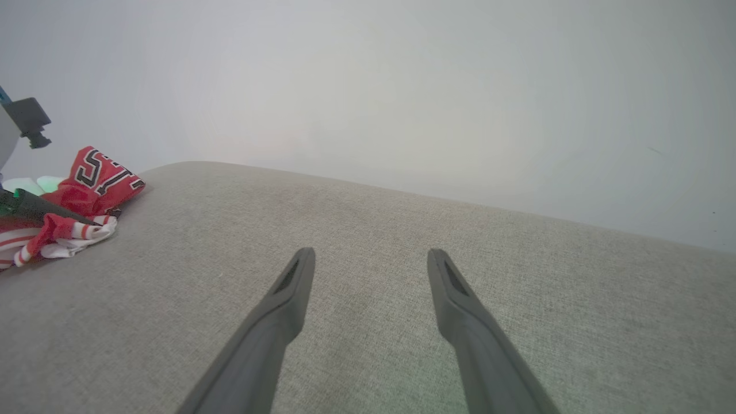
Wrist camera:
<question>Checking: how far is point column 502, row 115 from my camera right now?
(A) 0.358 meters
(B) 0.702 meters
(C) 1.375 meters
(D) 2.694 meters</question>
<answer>A</answer>
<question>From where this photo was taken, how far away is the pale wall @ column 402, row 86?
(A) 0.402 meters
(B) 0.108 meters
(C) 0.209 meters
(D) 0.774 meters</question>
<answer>A</answer>
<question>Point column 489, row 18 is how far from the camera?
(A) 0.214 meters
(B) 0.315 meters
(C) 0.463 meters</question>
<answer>B</answer>
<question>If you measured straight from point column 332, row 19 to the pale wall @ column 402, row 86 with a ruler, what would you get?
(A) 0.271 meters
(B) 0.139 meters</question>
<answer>B</answer>
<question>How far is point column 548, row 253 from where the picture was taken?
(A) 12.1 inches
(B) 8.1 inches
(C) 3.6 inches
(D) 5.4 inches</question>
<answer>B</answer>
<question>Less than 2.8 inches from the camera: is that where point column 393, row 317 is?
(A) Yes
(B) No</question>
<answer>B</answer>
